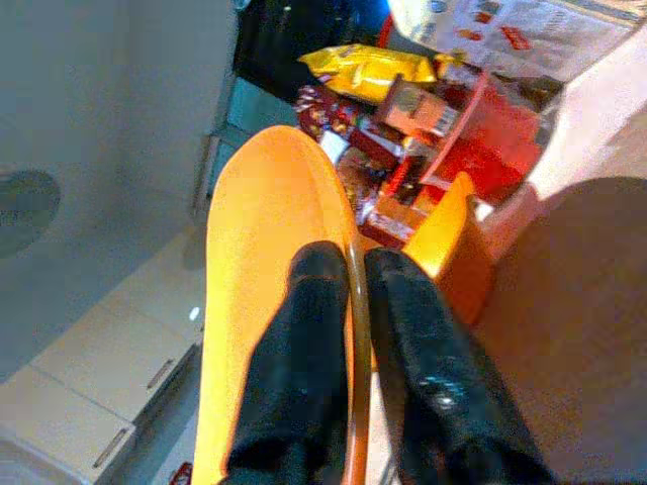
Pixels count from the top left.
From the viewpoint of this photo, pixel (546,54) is 355 mm away.
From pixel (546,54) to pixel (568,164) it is 118 mm.
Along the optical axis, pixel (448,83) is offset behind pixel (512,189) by 75 mm.
